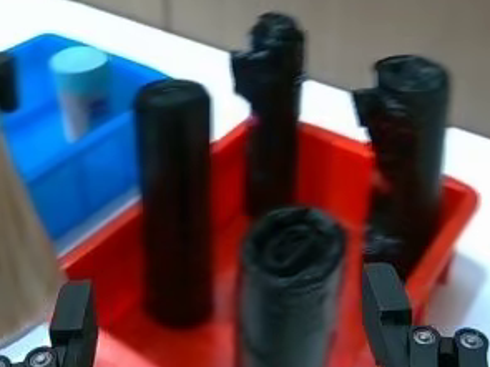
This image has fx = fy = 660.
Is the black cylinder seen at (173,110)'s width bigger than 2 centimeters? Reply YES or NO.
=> YES
